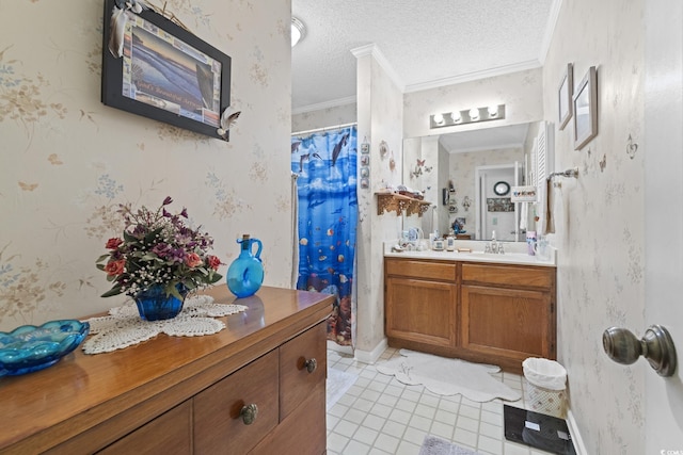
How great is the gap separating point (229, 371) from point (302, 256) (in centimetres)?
219

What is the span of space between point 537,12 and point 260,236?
234cm

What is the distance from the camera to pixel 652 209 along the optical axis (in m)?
0.49

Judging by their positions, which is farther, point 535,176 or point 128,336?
point 535,176

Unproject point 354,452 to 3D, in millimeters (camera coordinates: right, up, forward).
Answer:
(68, -1149, 1533)

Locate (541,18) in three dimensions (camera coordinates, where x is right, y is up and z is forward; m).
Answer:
(1.39, 1.45, 2.08)

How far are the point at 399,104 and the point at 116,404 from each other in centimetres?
325

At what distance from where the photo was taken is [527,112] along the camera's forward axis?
271cm

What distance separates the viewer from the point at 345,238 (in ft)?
8.50

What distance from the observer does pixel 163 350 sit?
0.57 metres

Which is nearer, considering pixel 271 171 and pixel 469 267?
pixel 271 171

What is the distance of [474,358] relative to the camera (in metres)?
2.46

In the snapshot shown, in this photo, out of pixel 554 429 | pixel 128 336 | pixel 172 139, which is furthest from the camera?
pixel 554 429

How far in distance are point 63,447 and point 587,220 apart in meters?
1.81

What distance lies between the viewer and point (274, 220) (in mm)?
1367

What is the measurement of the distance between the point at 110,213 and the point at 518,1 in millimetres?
2506

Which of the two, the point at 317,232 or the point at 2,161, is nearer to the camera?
the point at 2,161

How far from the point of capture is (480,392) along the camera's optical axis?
2.04m

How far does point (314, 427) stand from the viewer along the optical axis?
0.90m

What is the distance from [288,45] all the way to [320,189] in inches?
54.1

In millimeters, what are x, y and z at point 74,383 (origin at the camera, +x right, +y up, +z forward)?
(-400, -233, 449)

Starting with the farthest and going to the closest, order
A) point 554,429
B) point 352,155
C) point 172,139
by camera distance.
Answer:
point 352,155 > point 554,429 > point 172,139

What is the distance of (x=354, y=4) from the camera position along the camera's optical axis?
1.96 metres
